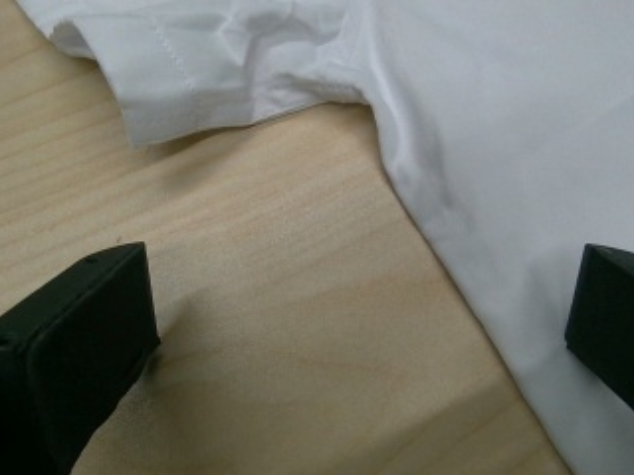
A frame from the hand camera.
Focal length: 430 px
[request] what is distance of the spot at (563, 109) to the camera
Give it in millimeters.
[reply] Depth: 117 millimeters.
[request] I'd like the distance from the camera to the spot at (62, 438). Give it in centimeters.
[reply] 6.1 centimeters, roughly.
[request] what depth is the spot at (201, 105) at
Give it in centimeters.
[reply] 11.4 centimeters, roughly.
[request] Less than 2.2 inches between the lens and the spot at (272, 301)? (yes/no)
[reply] no
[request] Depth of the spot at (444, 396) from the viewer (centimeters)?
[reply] Estimated at 9.3 centimeters.
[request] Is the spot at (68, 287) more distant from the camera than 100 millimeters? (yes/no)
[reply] no
